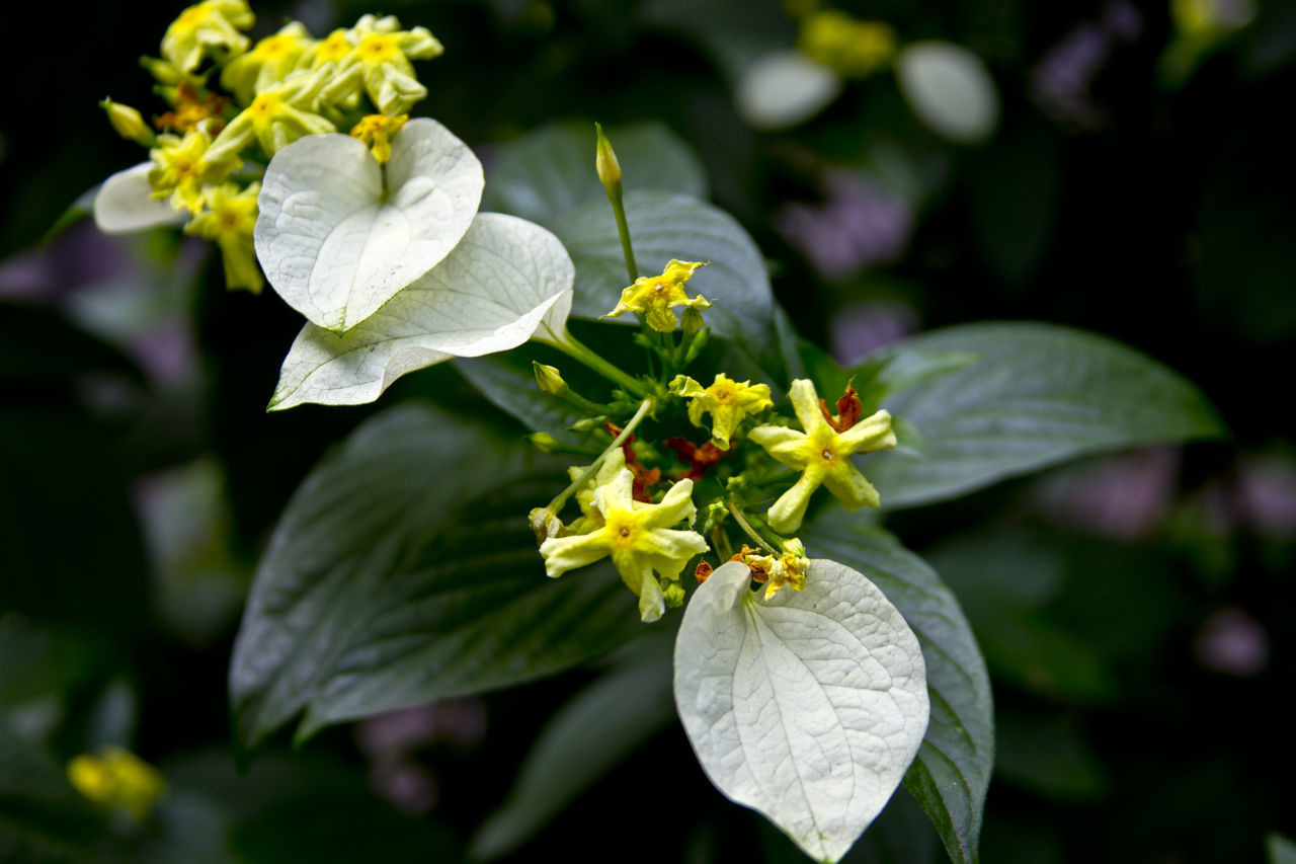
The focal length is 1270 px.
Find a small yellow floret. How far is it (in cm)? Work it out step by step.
Position in the image: (661, 296)
Edges: (604, 317), (704, 262)
Size in pixels = √((704 − 604)² + (317 − 262)²) = 114 px
True size ≈ 1.6 cm
Depth = focal length × true size / size in pixels = 1270 × 1.6 / 114 = 17.8 cm
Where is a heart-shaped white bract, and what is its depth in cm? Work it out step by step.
Position in the image: (440, 317)
Edges: (269, 405), (568, 257)
Size in pixels = √((568 − 269)² + (405 − 257)²) = 334 px
True size ≈ 5.0 cm
Depth = focal length × true size / size in pixels = 1270 × 5.0 / 334 = 19.0 cm
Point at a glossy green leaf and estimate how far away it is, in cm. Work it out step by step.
Position in the image: (412, 582)
Edges: (237, 645), (606, 567)
Size in pixels = √((606 − 237)² + (645 − 567)²) = 377 px
True size ≈ 6.6 cm
Depth = focal length × true size / size in pixels = 1270 × 6.6 / 377 = 22.2 cm
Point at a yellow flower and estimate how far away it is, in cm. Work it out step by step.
Position in the image: (633, 540)
Edges: (541, 549), (700, 535)
Size in pixels = √((700 − 541)² + (549 − 535)²) = 160 px
True size ≈ 2.1 cm
Depth = focal length × true size / size in pixels = 1270 × 2.1 / 160 = 16.7 cm
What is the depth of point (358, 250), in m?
0.19
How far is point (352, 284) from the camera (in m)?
0.19
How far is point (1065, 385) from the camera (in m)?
0.26
